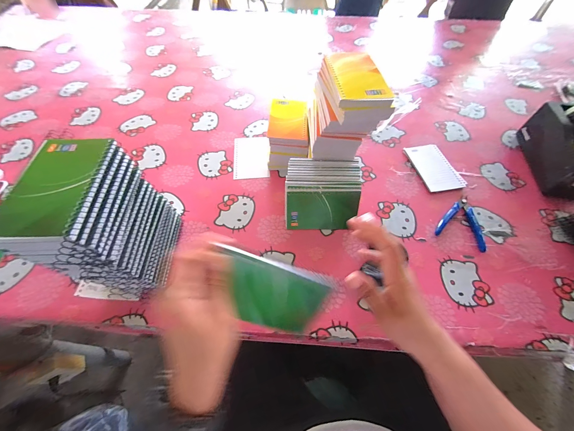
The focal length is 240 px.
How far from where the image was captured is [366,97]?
349 millimetres

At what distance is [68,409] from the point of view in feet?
3.050

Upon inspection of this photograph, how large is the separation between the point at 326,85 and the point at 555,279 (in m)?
0.507

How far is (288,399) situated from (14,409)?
1219mm

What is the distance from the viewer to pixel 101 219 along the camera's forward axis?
0.861ft

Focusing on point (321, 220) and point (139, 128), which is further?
point (139, 128)

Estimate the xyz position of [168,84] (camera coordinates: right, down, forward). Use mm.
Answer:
(-353, -389, 723)

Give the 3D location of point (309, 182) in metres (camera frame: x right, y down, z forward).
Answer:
(0.040, -0.058, 0.434)

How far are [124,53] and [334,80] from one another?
2.750ft

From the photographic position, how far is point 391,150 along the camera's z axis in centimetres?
58.0

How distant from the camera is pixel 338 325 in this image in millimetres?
377

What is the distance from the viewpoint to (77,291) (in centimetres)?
39.7

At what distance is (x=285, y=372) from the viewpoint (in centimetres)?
51.3

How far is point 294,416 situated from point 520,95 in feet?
3.372

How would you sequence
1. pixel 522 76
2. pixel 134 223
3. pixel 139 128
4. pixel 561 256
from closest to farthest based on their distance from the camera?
pixel 134 223
pixel 561 256
pixel 139 128
pixel 522 76

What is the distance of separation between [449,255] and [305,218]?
26.7 centimetres

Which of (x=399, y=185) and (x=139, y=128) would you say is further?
(x=139, y=128)

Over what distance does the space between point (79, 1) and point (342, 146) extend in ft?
5.860

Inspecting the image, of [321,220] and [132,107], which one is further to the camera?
[132,107]

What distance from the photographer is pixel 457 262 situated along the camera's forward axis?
1.405 ft

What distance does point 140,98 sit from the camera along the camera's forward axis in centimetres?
68.9

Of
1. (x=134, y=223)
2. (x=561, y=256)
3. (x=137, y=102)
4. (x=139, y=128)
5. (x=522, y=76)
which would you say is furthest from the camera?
(x=522, y=76)

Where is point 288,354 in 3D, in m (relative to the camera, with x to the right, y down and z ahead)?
(0.002, 0.302, 0.528)
